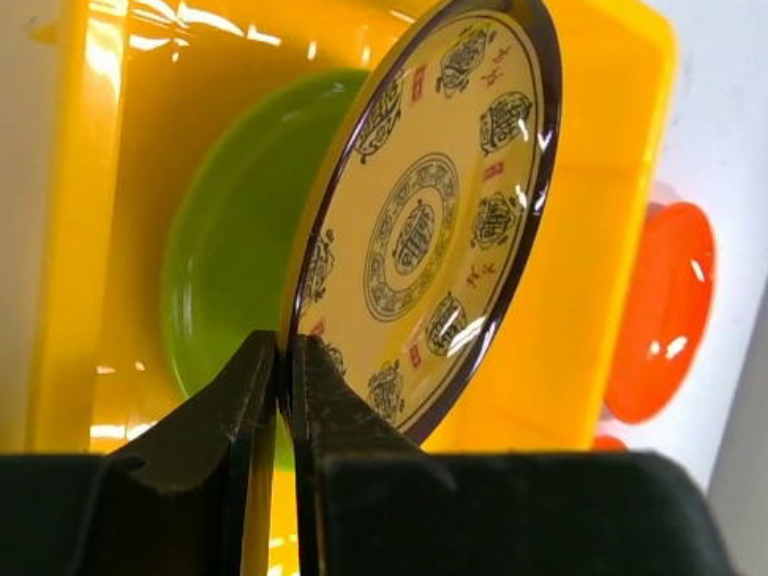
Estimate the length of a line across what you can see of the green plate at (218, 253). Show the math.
True span ~ 10.1 cm
Edges: (183, 391), (291, 84)
Span in pixels = sqrt((291 - 183)**2 + (391 - 84)**2) = 325 px
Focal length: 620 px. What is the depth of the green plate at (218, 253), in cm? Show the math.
Distance from the camera = focal length * true span / span in pixels = 620 * 10.1 / 325 = 19.3 cm
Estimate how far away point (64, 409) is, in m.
0.14
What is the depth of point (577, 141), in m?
0.27
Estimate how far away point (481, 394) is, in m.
0.30
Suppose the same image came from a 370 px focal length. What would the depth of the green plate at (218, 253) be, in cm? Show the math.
Distance from the camera = focal length * true span / span in pixels = 370 * 10.1 / 325 = 11.5 cm
